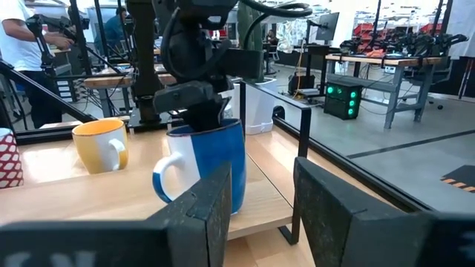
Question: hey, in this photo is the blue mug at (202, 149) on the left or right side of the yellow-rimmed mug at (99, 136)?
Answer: Right.

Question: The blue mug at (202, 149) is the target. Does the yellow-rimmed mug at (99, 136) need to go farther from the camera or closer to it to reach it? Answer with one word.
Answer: Closer.

